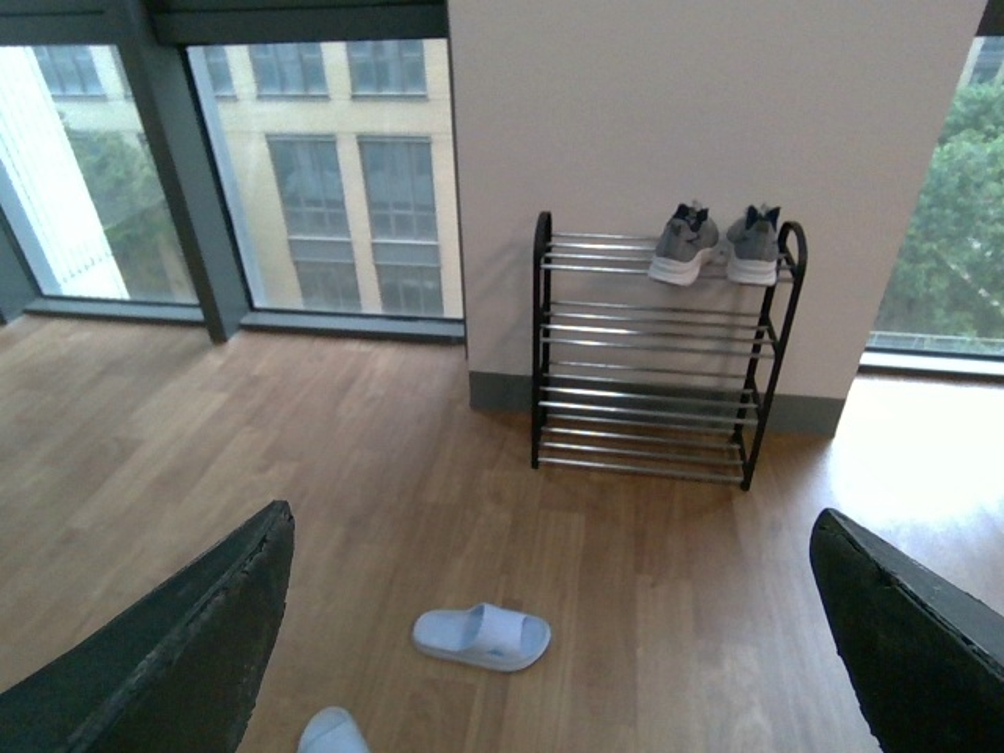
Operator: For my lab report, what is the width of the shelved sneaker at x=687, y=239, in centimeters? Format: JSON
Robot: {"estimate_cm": 9.8}
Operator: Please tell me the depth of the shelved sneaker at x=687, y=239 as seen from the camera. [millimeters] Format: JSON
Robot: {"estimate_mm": 1071}
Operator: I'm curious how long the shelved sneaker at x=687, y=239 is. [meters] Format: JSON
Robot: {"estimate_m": 0.139}
